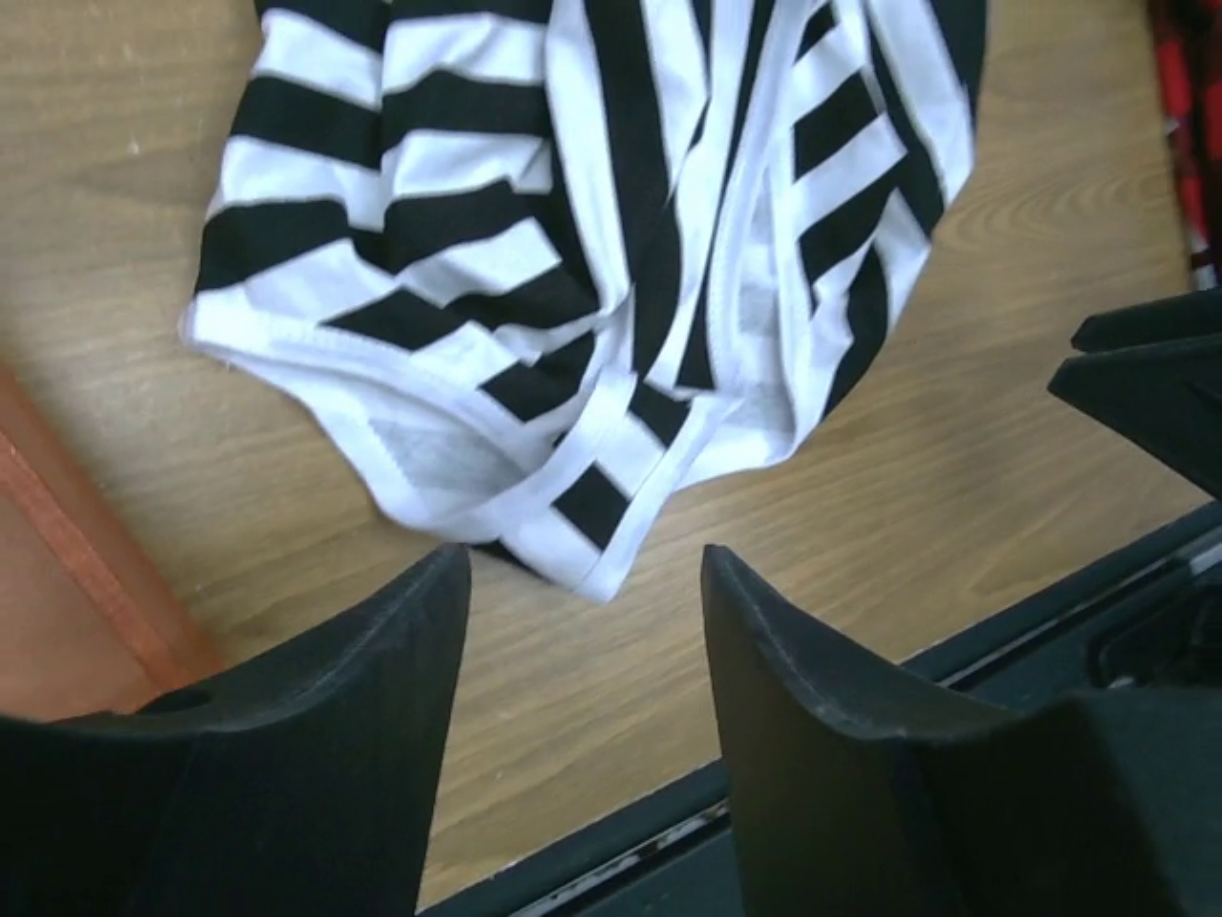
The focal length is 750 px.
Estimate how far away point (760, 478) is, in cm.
30.8
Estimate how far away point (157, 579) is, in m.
0.209
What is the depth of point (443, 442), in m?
0.250
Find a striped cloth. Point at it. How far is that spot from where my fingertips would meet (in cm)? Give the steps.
Where the fingertips would meet: at (584, 562), depth ≈ 14.9 cm
Striped cloth: at (566, 256), depth ≈ 25.2 cm
Ahead = object depth - fingertip depth = 25.2 - 14.9 = 10.3 cm
Right of the fingertips ≈ -1.1 cm
Down from the fingertips ≈ -9.0 cm
Straight-line distance = sqrt(ahead^2 + right^2 + down^2) = sqrt(10.3^2 + (-1.1)^2 + (-9.0)^2) = 13.7 cm
